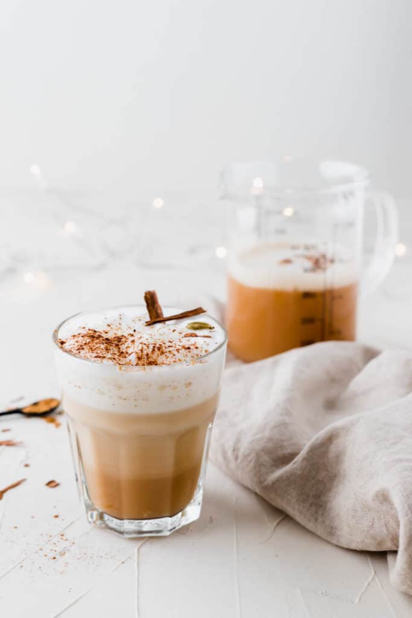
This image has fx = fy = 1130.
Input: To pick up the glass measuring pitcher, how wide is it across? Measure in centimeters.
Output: 10.9
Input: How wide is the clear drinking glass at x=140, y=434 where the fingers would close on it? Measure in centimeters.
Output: 7.2
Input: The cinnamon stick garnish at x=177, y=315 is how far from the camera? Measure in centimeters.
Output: 58.9
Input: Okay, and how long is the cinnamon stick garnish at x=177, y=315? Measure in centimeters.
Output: 3.2
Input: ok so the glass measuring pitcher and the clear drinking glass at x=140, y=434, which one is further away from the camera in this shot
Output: glass measuring pitcher
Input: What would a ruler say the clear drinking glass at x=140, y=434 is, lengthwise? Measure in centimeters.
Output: 11.5
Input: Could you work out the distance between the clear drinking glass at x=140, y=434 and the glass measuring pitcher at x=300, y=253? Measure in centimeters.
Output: 24.9
